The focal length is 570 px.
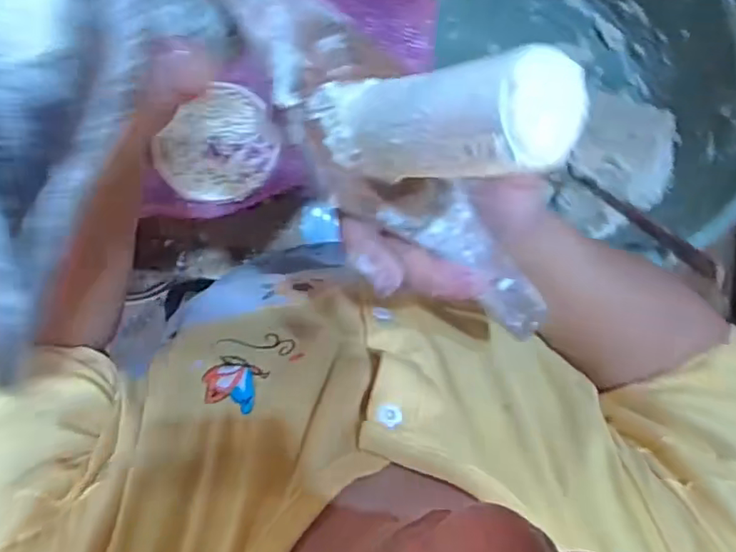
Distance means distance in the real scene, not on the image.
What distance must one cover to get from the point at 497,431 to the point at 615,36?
0.604 m

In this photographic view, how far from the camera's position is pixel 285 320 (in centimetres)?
33.6

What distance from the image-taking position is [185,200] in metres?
0.413

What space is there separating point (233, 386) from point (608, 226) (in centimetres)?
49.2

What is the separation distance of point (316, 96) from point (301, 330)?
16.0 centimetres

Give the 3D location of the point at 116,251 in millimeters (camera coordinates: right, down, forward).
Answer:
(-133, -13, 304)

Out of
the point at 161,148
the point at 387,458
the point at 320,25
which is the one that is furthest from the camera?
the point at 161,148

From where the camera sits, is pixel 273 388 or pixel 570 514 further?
pixel 273 388

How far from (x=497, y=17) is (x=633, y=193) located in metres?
0.274

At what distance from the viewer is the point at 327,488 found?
25.0 cm

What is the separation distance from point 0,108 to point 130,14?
53mm

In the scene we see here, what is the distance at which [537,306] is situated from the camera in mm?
285

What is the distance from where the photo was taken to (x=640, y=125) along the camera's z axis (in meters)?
0.656

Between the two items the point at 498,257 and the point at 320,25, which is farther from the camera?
the point at 498,257

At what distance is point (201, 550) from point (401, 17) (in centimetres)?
39.3

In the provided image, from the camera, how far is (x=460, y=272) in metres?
0.232

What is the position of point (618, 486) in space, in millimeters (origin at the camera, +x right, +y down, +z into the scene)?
(113, 95, 253)

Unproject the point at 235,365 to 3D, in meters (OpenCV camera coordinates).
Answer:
(-0.071, 0.048, 0.306)

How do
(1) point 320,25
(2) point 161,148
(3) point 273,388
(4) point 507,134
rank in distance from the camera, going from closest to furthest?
(4) point 507,134
(1) point 320,25
(3) point 273,388
(2) point 161,148

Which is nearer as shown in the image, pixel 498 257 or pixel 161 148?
pixel 498 257

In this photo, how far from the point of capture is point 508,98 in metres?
0.144

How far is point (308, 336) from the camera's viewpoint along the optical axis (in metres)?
0.325

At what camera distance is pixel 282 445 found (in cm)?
26.3
